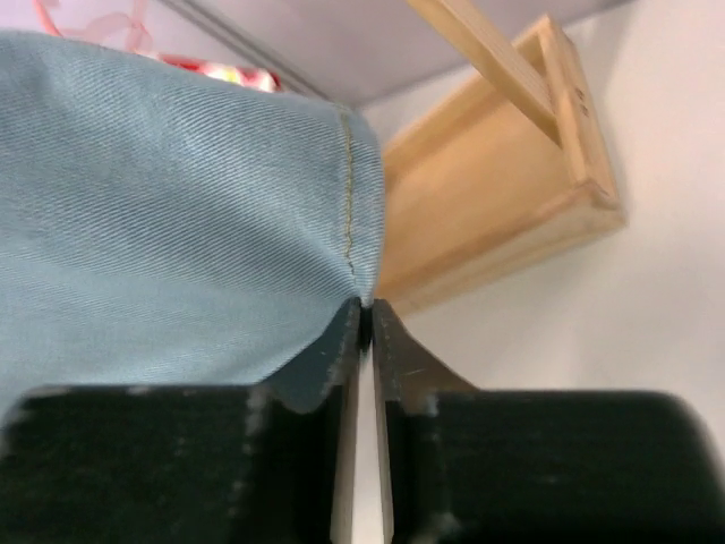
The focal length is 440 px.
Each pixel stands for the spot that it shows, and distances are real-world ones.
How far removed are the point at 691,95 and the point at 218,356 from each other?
0.42 m

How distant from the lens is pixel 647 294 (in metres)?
0.32

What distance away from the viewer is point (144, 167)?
0.15 m

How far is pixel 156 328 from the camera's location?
0.559 ft

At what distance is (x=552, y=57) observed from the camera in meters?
0.39

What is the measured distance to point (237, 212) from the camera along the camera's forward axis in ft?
0.51

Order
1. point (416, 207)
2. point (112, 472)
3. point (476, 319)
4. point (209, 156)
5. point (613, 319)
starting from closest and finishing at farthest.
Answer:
point (112, 472)
point (209, 156)
point (613, 319)
point (476, 319)
point (416, 207)

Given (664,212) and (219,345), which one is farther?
(664,212)

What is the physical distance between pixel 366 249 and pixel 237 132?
0.06 m

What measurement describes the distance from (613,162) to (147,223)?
0.39 metres

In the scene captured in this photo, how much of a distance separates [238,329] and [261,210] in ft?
0.16

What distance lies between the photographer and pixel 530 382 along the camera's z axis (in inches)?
14.44

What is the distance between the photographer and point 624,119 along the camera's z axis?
40.5cm

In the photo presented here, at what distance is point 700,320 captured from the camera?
288mm

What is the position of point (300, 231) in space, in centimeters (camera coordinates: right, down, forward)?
(-2.4, -1.5, 15.7)

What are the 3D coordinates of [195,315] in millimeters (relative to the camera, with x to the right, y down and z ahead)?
(-66, 16, 170)

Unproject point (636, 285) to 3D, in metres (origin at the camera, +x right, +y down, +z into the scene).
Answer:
(0.203, 0.007, 0.332)

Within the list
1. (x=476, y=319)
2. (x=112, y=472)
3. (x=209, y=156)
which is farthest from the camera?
(x=476, y=319)

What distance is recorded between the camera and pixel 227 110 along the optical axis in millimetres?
154

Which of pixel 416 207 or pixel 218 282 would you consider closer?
pixel 218 282

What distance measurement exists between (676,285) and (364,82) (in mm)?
500

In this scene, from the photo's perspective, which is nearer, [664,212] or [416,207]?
[664,212]

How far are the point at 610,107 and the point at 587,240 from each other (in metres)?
0.16
